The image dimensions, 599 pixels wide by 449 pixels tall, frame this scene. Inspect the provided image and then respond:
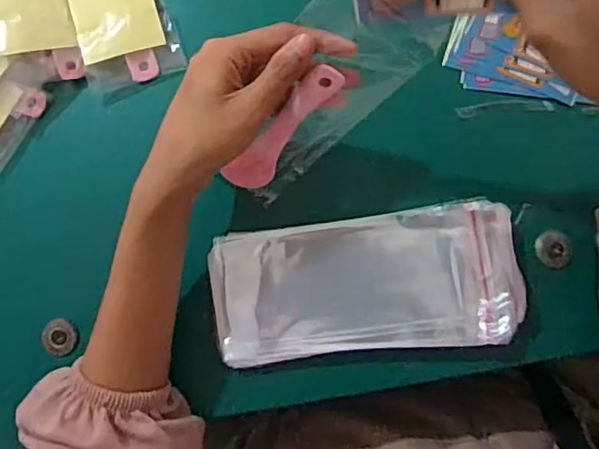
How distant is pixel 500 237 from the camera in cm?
38.0

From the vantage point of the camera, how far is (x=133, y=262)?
1.074 ft

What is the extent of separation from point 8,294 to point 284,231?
0.216 meters

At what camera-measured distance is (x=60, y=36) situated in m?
0.400

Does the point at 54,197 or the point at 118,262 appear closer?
the point at 118,262

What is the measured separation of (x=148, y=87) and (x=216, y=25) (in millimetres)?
68

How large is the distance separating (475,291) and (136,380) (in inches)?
8.48

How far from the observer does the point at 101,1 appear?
407 millimetres

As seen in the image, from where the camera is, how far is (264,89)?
0.311 meters

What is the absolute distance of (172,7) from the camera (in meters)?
0.413

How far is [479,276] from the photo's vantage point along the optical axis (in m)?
0.381

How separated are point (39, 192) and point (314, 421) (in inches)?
11.33

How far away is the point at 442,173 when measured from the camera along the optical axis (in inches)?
16.30

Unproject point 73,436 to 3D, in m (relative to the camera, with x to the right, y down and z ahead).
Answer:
(-0.125, 0.116, 0.327)

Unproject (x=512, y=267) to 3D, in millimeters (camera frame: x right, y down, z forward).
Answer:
(133, 26, 378)

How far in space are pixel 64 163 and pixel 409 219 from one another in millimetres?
254

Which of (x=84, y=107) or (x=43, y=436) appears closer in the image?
(x=43, y=436)

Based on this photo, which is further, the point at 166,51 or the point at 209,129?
the point at 166,51

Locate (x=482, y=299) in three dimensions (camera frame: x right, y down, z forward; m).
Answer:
(0.114, 0.046, 0.379)

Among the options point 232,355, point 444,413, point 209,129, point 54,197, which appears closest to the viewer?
point 209,129

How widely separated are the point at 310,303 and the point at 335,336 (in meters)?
0.027

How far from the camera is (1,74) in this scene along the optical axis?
0.394 metres

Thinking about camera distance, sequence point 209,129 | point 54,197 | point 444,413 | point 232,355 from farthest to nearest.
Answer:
point 444,413, point 54,197, point 232,355, point 209,129
